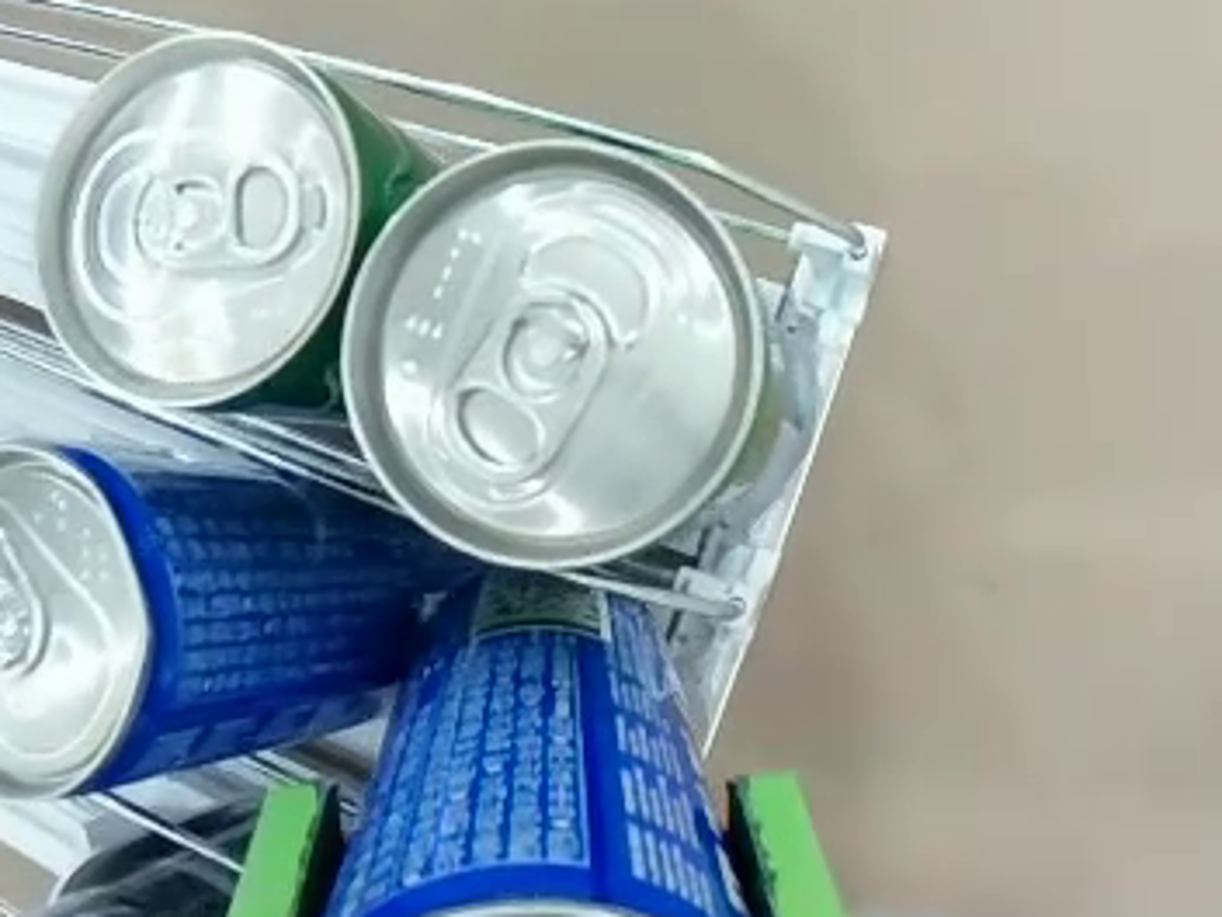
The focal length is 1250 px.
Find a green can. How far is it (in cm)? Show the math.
Position in the image: (223, 189)
Endpoints: (146, 399), (289, 53)
Apparent span = √((289 - 146)² + (399 - 53)²) = 374 px
Real span ≈ 5.1 cm
Depth = focal length · real span / apparent span = 1250 · 5.1 / 374 = 17.0 cm
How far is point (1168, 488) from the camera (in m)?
0.26
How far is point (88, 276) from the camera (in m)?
0.17
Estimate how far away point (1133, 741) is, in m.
0.26
